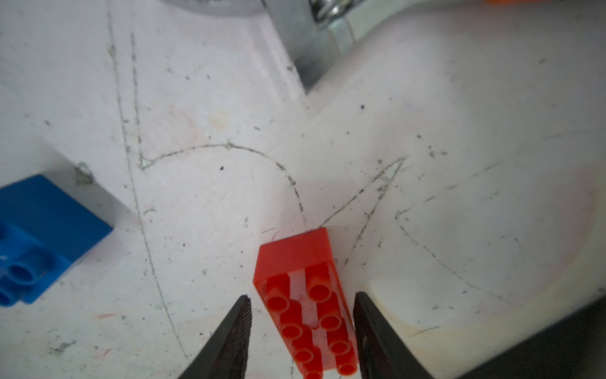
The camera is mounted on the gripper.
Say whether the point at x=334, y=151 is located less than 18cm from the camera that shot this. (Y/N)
Y
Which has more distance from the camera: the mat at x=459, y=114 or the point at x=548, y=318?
point at x=548, y=318
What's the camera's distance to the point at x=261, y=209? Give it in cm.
9
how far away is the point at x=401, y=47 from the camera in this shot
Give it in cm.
7
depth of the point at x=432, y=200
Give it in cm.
9
